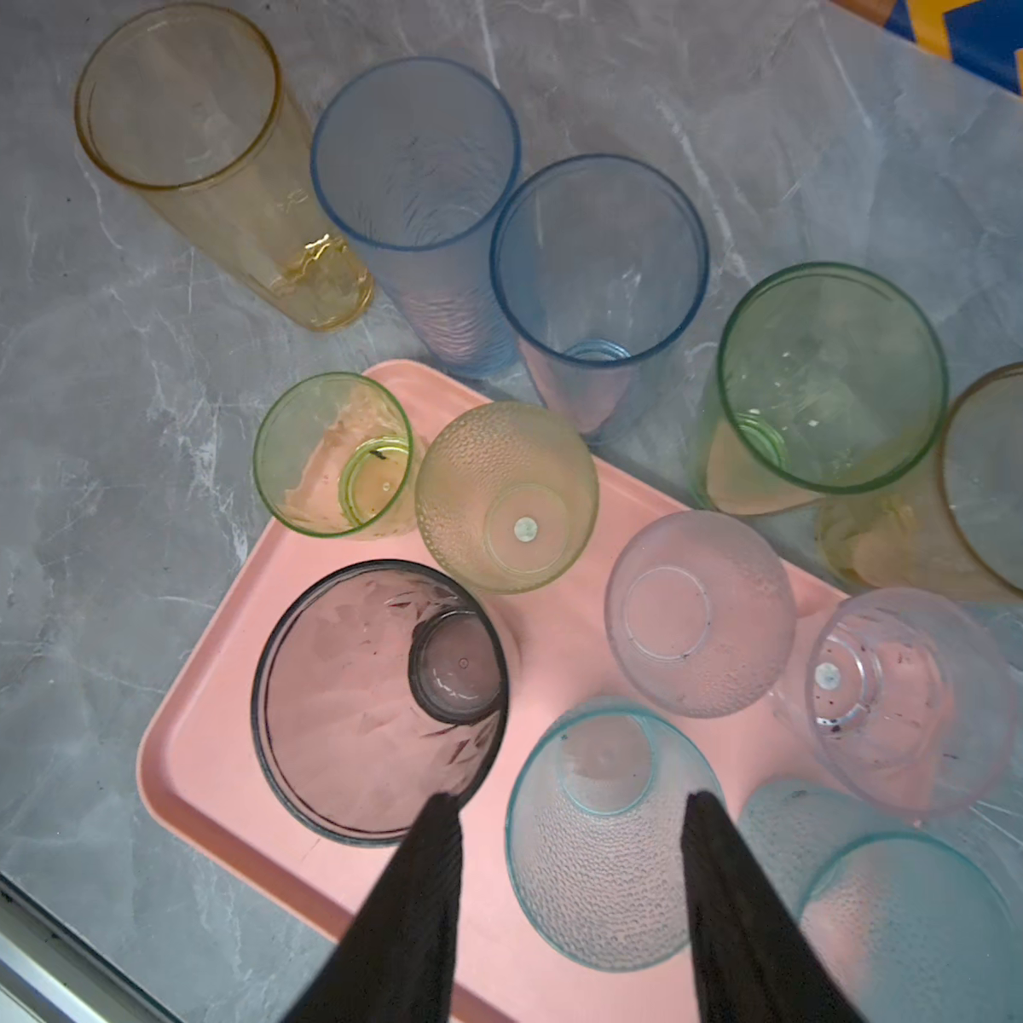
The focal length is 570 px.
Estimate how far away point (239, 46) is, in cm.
24.6
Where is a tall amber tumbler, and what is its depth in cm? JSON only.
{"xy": [194, 130], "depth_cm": 27.5}
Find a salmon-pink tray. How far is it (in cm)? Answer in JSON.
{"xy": [199, 779], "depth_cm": 31.2}
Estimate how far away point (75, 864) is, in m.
0.308
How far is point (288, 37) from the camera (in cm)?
40.3
